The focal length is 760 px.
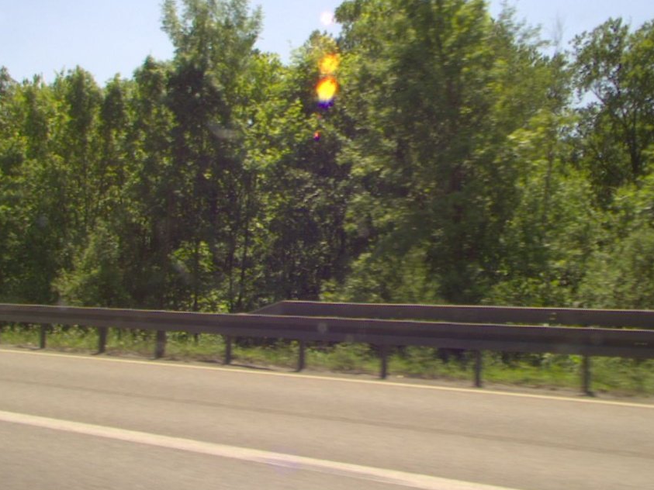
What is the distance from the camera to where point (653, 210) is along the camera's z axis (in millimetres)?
19178

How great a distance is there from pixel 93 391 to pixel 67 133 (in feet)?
59.2

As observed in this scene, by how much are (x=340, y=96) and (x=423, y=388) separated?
14999 mm

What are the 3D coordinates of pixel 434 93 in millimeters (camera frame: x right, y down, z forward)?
(2036, -2774, 14614)

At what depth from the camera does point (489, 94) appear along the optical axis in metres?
16.1

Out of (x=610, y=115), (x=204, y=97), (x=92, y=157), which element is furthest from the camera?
(x=610, y=115)

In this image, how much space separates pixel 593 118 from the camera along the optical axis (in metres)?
40.4

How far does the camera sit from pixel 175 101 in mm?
22778

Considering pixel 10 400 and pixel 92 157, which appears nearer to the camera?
pixel 10 400

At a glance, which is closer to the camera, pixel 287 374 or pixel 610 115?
pixel 287 374

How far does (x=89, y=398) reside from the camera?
27.1 feet

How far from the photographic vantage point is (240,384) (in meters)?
9.19

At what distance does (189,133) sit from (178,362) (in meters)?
12.0

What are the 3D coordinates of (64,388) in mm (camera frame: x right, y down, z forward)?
(-3130, 1644, 8904)

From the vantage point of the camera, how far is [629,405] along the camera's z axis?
8.05 metres

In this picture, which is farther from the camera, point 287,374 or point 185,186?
point 185,186

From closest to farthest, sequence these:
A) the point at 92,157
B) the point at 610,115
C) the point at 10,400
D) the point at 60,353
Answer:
the point at 10,400 < the point at 60,353 < the point at 92,157 < the point at 610,115

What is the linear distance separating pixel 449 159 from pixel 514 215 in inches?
296

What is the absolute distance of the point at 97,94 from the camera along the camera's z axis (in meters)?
23.8

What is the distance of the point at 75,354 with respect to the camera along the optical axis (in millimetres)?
12111

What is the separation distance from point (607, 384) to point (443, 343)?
2.25 m

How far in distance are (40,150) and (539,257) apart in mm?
16155

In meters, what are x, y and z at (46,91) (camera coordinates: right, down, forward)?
(-11.14, -5.88, 29.90)
